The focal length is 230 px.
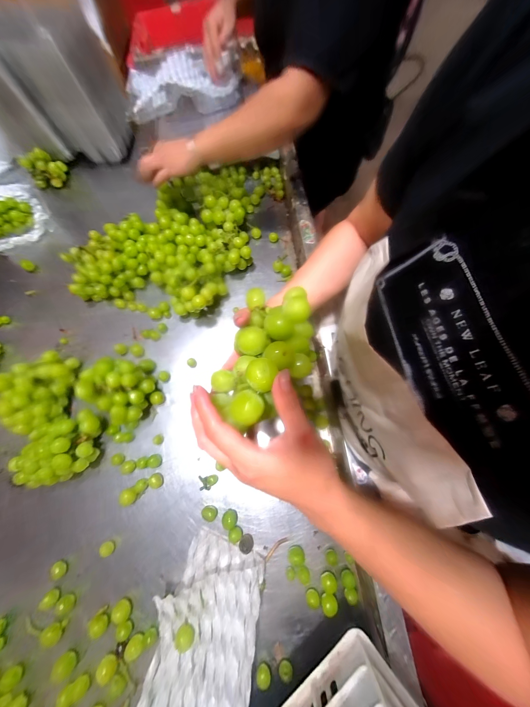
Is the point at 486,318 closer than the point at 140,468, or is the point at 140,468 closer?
the point at 486,318

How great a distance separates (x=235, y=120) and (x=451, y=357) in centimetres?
54.2

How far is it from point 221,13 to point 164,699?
1266 millimetres

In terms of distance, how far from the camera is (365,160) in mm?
683

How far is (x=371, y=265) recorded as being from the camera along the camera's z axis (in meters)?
0.21

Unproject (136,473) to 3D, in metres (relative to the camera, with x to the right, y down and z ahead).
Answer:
(-0.258, 0.240, 0.452)

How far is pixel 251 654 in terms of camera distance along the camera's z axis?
0.33 meters

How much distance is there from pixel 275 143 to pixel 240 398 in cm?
51.4

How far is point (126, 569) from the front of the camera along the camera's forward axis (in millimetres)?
407

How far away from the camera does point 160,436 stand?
1.539ft

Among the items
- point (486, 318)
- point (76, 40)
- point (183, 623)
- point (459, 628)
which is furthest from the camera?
point (76, 40)

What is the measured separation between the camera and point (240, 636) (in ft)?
1.09

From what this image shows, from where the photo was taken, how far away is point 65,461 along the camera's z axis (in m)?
0.40

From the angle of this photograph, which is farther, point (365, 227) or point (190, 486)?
point (190, 486)

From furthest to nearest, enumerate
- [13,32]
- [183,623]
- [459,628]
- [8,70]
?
[13,32] → [8,70] → [183,623] → [459,628]

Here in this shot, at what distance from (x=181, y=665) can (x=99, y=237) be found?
847 millimetres

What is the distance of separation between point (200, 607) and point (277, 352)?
0.45 m

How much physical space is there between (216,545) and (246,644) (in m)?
0.13

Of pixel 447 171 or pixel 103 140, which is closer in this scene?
pixel 447 171

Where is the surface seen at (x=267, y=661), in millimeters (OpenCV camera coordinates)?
(5, 496, 363)

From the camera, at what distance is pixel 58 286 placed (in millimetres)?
644

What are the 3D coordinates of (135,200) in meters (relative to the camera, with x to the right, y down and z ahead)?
(-0.436, -0.516, 0.759)

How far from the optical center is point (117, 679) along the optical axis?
1.168 ft
